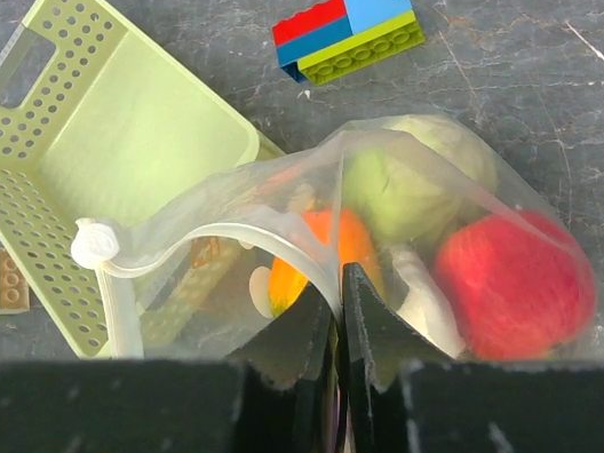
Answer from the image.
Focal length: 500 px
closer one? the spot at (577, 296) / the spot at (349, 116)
the spot at (577, 296)

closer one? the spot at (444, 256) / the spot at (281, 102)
the spot at (444, 256)

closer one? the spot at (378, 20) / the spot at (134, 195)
the spot at (378, 20)

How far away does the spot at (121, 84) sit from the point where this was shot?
51.0 cm

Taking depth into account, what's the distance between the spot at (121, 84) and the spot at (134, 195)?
12.0 cm

